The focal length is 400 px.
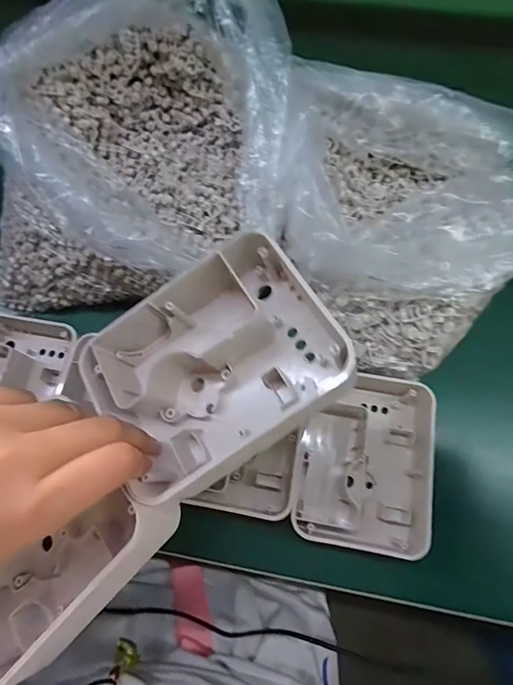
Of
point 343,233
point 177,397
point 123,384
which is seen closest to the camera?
point 123,384

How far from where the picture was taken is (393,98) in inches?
13.04

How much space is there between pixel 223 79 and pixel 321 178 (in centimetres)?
14.2

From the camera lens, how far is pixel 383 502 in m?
0.32

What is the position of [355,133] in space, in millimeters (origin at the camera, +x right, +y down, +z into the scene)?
(92, -194, 375)

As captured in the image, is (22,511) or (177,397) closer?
(22,511)

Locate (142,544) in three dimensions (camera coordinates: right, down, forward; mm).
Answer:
(-55, 98, 196)

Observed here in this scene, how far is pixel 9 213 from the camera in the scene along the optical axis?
0.34 m

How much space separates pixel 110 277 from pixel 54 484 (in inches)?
8.80

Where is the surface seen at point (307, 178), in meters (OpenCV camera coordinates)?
(0.038, -0.124, 0.305)

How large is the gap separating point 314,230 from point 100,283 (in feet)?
0.63

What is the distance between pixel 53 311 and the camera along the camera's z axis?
38.3 centimetres

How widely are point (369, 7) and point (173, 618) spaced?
1023 mm

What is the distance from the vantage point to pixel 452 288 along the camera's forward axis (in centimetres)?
31.3

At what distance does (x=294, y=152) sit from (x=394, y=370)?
0.639 feet

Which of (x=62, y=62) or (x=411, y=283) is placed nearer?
(x=411, y=283)

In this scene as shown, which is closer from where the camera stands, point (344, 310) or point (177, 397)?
point (177, 397)

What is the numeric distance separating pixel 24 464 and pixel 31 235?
0.825ft

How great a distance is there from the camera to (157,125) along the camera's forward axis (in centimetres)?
38.2

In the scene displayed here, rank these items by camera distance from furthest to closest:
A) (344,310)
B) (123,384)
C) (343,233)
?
(344,310), (343,233), (123,384)

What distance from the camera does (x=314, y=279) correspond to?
0.32 meters

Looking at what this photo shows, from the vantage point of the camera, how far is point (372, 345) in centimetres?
33.7

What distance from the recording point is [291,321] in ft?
0.77
